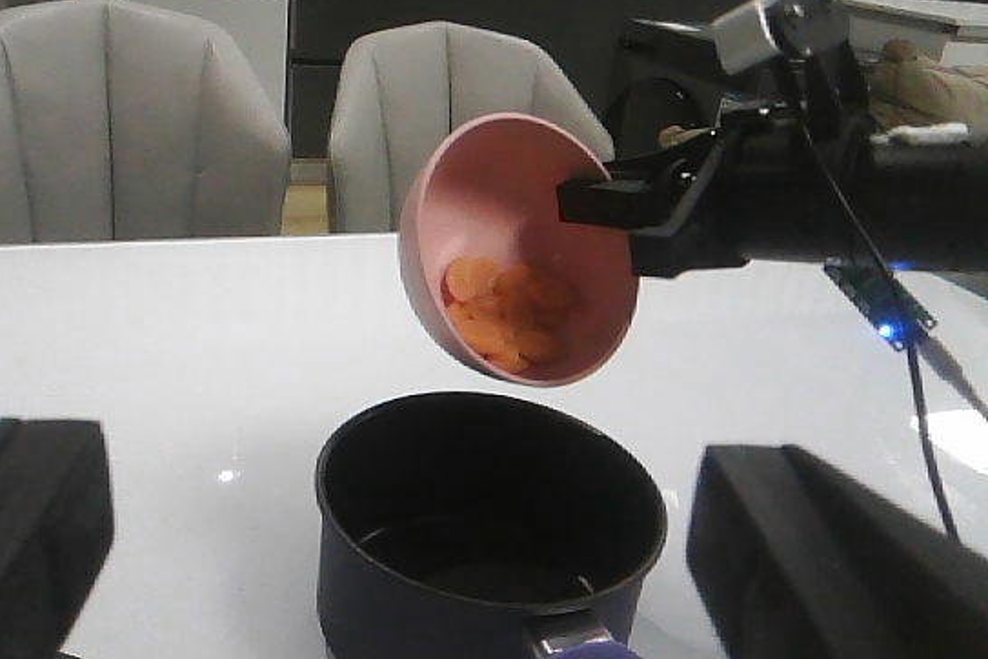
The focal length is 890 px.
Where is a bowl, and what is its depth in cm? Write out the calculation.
Location: (481, 201)
Edge pixels: (470, 120), (556, 385)
Span in pixels = sqrt((556 - 470)^2 + (385 - 120)^2) = 279 px
True span: about 13.4 cm
Depth = focal length * true span / span in pixels = 890 * 13.4 / 279 = 42.7 cm
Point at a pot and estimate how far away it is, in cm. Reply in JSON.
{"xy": [492, 532], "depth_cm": 52.5}
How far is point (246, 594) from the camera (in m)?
0.475
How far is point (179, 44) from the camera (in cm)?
130.0
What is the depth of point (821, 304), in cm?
91.8
